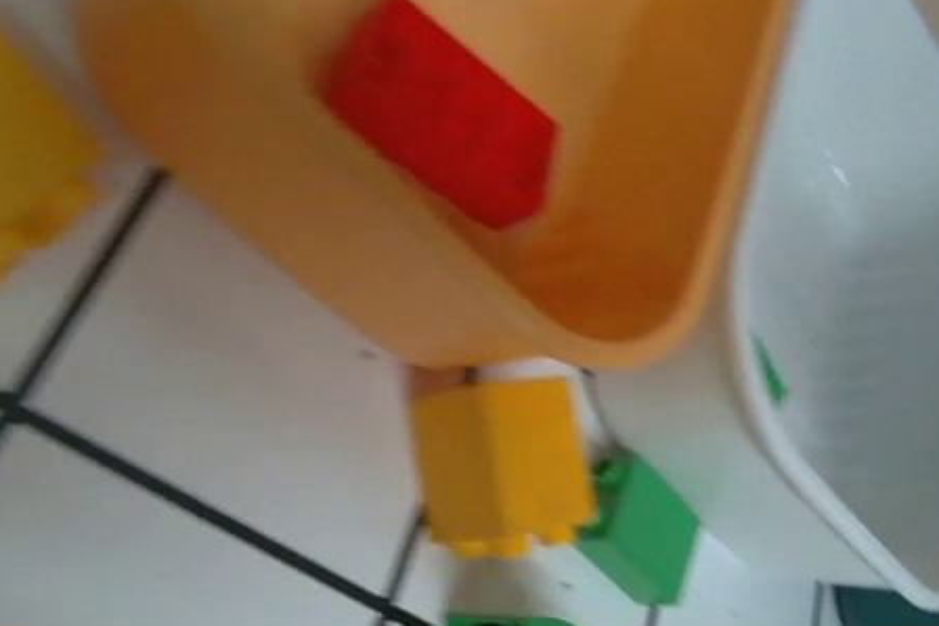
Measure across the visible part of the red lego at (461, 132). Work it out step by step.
Real size ≈ 6.8 cm
Opposite edges: (347, 37), (543, 200)
Size in the image = √((543 − 347)² + (200 − 37)²) = 255 px
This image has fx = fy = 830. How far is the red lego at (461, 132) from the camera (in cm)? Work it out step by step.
Distance from the camera = focal length × real size ÷ size in the image = 830 × 6.8 ÷ 255 = 22.1 cm
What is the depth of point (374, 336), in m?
0.211
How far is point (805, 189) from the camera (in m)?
0.390
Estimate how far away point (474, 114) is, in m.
0.222
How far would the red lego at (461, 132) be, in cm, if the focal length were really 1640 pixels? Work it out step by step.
Distance from the camera = focal length × real size ÷ size in the image = 1640 × 6.8 ÷ 255 = 43.7 cm
